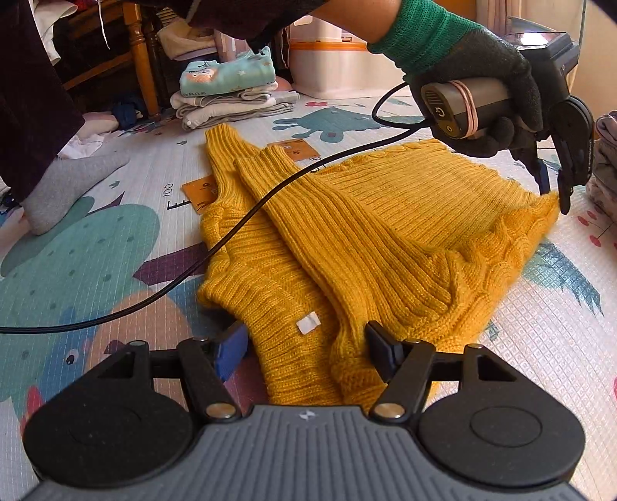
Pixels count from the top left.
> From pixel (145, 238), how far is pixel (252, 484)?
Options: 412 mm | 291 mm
291 mm
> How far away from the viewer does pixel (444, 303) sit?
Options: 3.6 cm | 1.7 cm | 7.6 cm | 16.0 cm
16.0 cm
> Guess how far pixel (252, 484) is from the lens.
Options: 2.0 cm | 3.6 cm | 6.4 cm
3.6 cm
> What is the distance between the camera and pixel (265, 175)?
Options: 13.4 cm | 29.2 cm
29.2 cm
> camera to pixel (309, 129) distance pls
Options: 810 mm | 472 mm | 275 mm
472 mm
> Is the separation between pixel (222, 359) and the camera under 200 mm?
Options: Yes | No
Yes
